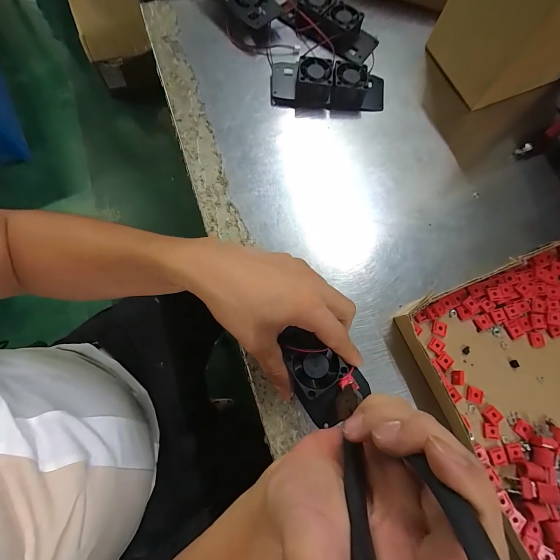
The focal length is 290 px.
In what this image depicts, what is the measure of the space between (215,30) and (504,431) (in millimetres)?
560

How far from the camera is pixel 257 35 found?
0.373 metres

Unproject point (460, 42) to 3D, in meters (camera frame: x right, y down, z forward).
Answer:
(0.218, -0.287, 0.353)

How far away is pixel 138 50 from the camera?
50.10 inches

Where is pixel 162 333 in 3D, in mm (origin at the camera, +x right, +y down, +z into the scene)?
(-197, 90, 489)

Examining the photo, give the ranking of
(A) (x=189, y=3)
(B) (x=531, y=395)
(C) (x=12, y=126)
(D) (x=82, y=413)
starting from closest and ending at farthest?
(B) (x=531, y=395), (D) (x=82, y=413), (A) (x=189, y=3), (C) (x=12, y=126)

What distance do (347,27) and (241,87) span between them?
0.514 ft

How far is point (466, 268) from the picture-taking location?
303 millimetres

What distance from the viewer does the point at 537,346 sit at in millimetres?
284

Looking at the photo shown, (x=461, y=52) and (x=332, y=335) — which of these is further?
(x=461, y=52)

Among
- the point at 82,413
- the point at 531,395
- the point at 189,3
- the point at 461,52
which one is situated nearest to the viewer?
the point at 531,395

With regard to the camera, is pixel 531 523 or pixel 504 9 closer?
pixel 531 523

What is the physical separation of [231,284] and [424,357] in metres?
0.176

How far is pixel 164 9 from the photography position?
15.50 inches

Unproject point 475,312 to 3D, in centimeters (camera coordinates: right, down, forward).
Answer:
(19.2, 3.2, 28.7)

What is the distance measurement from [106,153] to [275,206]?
1.768 meters

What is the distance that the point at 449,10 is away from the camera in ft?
1.149

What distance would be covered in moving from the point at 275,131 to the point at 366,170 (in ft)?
0.381

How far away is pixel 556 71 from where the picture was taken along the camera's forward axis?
359 mm

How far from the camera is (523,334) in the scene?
285 millimetres

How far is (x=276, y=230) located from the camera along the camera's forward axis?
311 millimetres

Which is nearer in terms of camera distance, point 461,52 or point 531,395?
point 531,395

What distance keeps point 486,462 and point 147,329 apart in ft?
1.525
